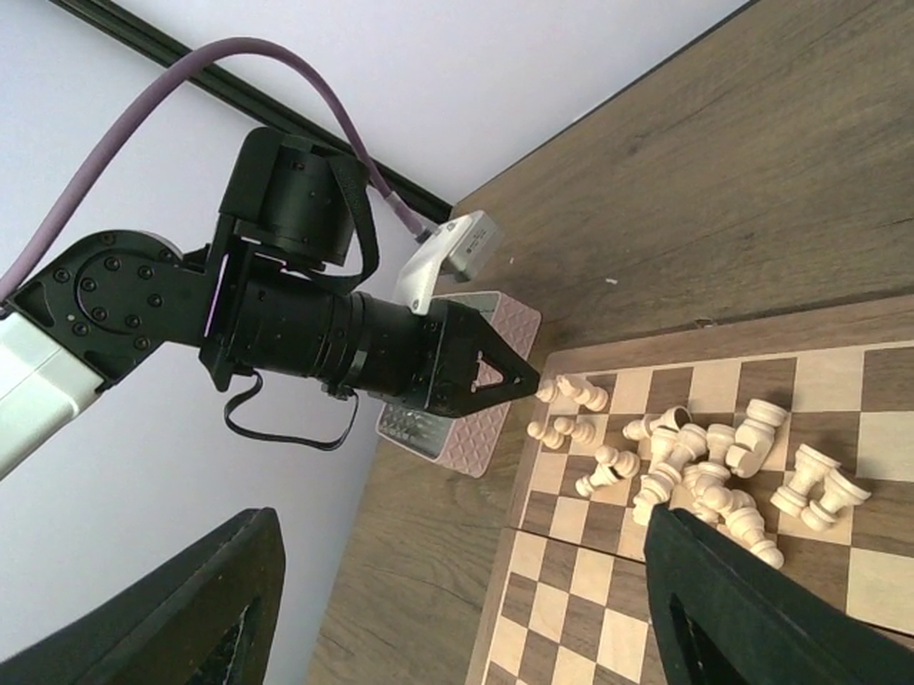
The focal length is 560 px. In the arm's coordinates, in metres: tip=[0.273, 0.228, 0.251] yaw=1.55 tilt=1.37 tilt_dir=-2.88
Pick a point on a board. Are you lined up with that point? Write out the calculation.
Board: pixel (849, 393)
Going straight down, the gripper lands: right of the image
Offset right in the image ~ 0.017 m (measured parallel to the ground, though from here the point appears left of the landing spot)
Offset up in the image ~ 0.123 m
Image right, in the arm's axes = (cos(yaw), sin(yaw)) = (cos(1.55), sin(1.55)) = (0.021, 1.000)
Image up, in the arm's axes = (-sin(yaw), cos(yaw)) = (-1.000, 0.021)
Move = offset right * image right + offset up * image up = 0.017 * (0.021, 1.000) + 0.123 * (-1.000, 0.021) = (-0.123, 0.020) m
New position = tip + move = (0.273, 0.228) + (-0.123, 0.020) = (0.150, 0.248) m
Distance to move = sqrt((-0.123)**2 + 0.020**2) = 0.125 m
Lined up (within 0.02 m)? 0.125 >= 0.02, so no
